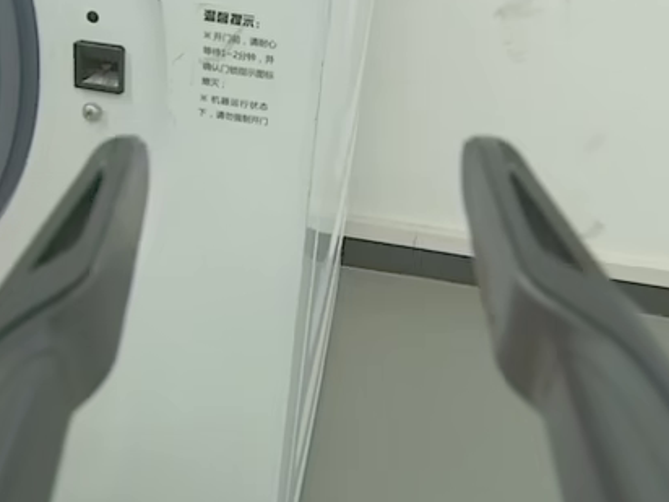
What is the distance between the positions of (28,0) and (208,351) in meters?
0.182

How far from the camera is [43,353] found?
7.9cm

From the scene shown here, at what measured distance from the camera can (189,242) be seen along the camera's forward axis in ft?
1.184

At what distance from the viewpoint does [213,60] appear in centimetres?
31.2

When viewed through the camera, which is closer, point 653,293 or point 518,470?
point 518,470

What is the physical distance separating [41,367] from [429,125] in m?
0.921

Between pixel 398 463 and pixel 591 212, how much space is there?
0.393 m

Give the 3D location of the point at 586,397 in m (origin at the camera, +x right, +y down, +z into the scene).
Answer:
(0.024, 0.013, 0.080)

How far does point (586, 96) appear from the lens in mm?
928

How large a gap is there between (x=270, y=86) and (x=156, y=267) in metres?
0.106

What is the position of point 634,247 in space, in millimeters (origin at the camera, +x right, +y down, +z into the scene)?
(366, -7, 1017)

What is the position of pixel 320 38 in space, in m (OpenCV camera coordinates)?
(-0.005, -0.082, 0.304)

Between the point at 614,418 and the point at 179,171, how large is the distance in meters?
0.284

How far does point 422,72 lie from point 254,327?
625 mm

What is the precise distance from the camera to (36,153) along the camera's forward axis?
1.215ft

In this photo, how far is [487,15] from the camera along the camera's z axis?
896mm

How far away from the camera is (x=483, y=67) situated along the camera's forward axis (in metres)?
0.928

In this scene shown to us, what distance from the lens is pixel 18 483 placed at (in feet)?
0.237

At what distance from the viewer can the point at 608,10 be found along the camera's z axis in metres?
0.875
